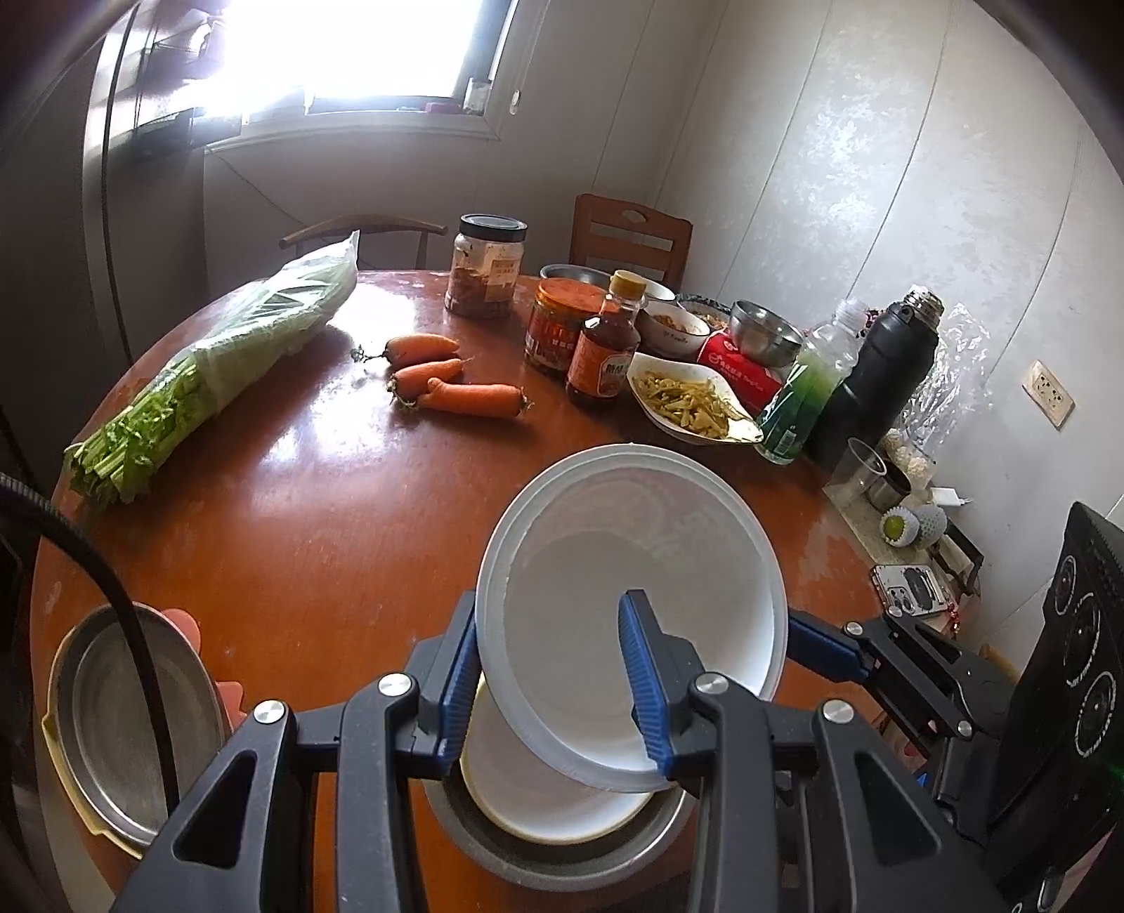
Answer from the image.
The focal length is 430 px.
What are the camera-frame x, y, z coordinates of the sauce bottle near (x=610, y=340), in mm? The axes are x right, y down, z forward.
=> (53, -150, 410)
